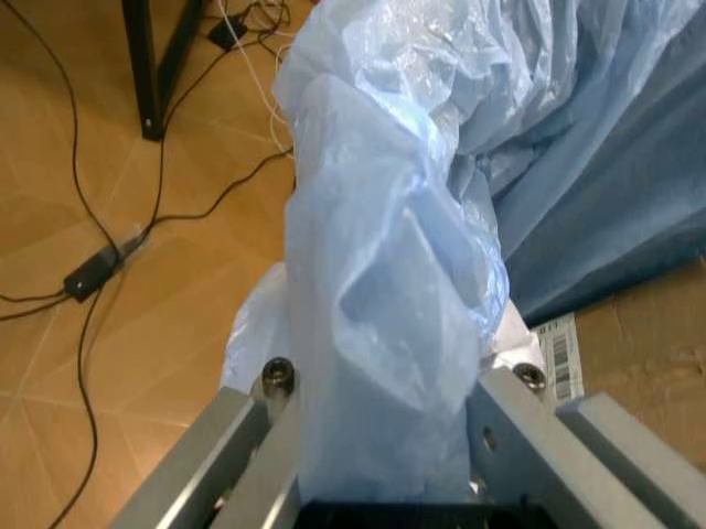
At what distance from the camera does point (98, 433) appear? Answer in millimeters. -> 780 millimeters from the camera.
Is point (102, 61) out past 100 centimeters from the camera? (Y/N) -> Y
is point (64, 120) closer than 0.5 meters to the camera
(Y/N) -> N
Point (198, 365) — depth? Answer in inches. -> Maybe 35.5 inches.
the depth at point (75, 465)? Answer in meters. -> I'd estimate 0.746 meters.
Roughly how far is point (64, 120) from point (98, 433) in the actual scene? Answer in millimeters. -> That's roughly 758 millimeters.
